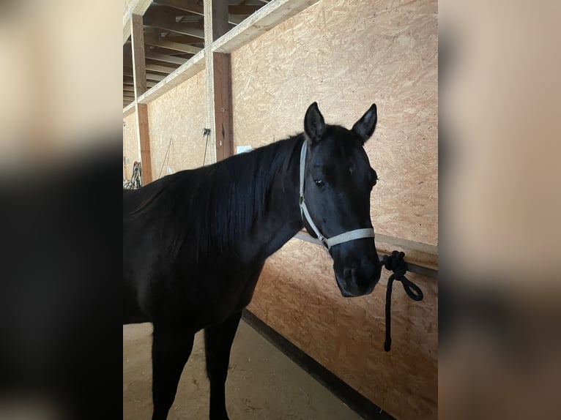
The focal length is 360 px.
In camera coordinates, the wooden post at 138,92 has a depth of 3.6 m.
